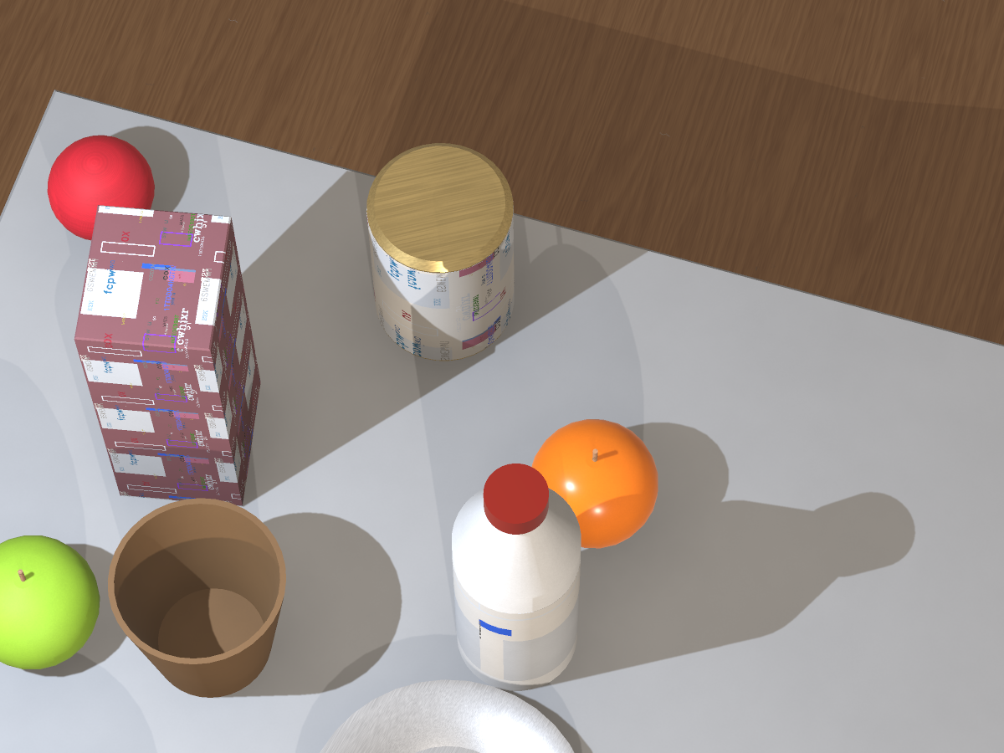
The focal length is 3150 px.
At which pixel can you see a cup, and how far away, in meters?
[200,593], 1.606 meters

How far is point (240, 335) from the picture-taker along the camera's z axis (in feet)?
5.131

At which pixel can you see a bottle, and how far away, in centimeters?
[516,580], 146.5 centimeters

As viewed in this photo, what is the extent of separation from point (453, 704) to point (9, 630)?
0.223 m

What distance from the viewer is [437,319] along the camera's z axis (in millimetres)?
1617

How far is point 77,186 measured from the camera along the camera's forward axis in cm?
165.3

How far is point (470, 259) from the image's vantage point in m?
1.570

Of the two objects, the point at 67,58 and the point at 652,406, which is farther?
the point at 67,58

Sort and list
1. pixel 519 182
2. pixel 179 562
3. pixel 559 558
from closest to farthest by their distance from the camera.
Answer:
pixel 559 558 → pixel 179 562 → pixel 519 182

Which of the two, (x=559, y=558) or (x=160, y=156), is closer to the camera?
(x=559, y=558)

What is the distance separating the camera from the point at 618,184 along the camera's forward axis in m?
2.449

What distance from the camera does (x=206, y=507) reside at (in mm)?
1543

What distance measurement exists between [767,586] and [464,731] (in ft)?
0.571

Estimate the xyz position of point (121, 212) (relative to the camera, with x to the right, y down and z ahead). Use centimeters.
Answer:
(-18.0, -7.8, 149.4)

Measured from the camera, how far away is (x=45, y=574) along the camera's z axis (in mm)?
1550

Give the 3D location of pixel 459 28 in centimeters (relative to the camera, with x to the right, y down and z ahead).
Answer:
(-3.4, -27.8, 251.1)

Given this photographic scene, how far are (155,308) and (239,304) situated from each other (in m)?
0.085

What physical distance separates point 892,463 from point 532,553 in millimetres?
265

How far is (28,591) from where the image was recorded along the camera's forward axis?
1.546 meters
